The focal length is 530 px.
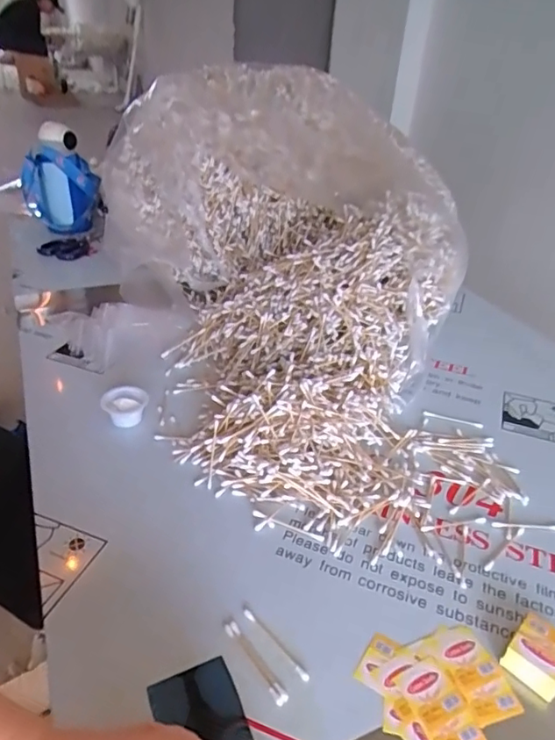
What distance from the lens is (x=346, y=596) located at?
469 millimetres

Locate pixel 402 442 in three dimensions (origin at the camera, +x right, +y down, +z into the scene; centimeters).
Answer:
(14.8, 8.6, 62.9)

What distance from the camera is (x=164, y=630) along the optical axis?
43.1 cm

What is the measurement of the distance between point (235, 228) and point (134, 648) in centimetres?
65.4

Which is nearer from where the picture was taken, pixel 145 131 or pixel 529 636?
pixel 529 636

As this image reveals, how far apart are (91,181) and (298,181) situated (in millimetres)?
524

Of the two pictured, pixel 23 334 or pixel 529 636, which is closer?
pixel 529 636

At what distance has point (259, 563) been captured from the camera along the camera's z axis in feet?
1.599

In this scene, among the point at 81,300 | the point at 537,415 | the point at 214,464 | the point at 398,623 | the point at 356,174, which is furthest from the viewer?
the point at 81,300

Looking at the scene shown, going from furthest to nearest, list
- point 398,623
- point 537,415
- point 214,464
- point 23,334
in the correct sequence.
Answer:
point 23,334, point 537,415, point 214,464, point 398,623

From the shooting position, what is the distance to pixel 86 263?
3.545ft

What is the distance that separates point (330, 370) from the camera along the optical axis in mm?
641

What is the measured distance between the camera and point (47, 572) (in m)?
0.466

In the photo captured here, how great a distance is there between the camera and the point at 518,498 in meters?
0.573

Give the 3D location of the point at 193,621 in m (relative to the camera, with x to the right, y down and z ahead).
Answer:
(-0.069, 0.206, 0.438)

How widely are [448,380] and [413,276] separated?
0.176 m

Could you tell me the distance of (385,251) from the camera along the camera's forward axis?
686 millimetres

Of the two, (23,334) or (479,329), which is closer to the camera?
(23,334)

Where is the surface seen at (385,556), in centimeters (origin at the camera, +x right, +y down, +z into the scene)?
(10.1, 17.6, 50.2)

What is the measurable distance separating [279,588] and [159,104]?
77.5 cm

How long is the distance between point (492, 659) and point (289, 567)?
0.588ft

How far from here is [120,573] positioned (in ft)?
1.552

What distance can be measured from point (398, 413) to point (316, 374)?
0.120 m
